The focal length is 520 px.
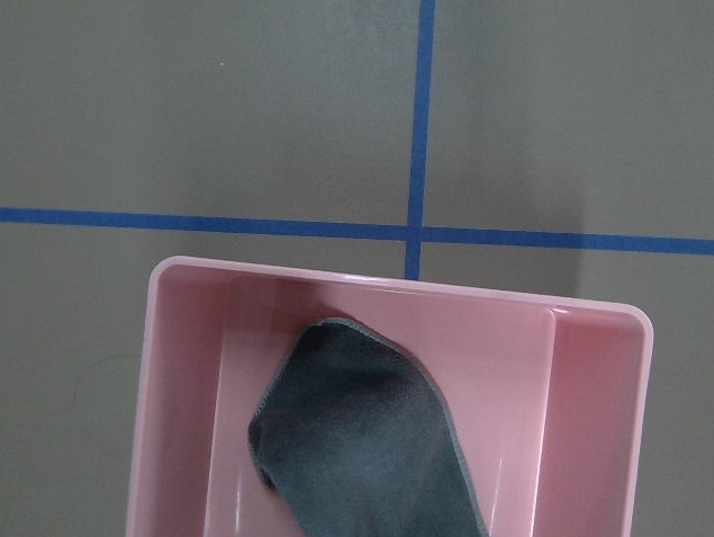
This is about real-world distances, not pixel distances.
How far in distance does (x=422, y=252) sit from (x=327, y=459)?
0.479 ft

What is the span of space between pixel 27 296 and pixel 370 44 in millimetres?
297

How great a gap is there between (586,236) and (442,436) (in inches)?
6.45

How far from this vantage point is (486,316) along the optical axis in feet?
1.147

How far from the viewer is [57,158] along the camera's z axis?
363 mm

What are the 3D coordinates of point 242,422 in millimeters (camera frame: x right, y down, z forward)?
(-79, 106, 358)

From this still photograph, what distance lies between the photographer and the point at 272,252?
35.8 cm

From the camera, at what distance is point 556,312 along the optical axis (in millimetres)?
344

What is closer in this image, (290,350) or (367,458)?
(367,458)

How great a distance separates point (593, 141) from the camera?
0.346m

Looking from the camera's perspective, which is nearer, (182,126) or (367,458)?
(367,458)

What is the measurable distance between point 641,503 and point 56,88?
49.3 cm

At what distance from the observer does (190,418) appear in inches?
12.53

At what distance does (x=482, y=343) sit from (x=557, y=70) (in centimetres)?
18.9

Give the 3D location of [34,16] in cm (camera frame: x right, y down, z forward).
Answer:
(-22.5, -17.6, 36.1)

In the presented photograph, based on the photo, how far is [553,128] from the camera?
347 millimetres

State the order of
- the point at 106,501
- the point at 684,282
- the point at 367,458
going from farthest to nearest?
the point at 106,501 > the point at 684,282 > the point at 367,458

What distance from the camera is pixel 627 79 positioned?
34.4cm

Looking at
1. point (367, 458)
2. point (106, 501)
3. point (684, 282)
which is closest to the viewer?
point (367, 458)

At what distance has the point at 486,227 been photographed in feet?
1.152

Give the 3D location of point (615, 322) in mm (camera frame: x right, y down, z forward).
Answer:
(135, 28, 270)

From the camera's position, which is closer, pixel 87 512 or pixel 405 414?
pixel 405 414

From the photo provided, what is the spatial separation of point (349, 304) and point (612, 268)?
17.8 centimetres
